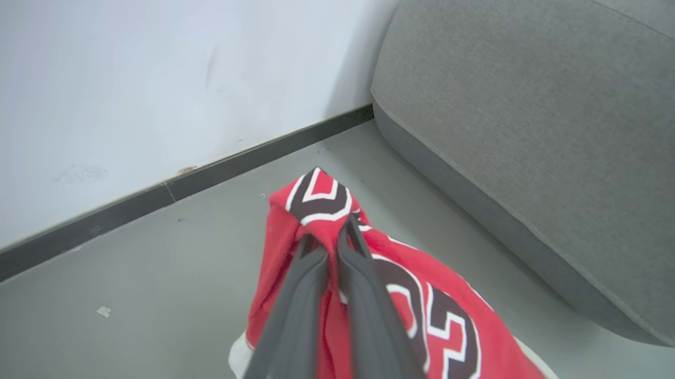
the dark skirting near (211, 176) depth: 420 mm
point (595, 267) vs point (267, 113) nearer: point (595, 267)
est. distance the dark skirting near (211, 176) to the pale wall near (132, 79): 190 mm
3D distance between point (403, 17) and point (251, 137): 292 mm
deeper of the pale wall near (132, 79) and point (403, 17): point (403, 17)
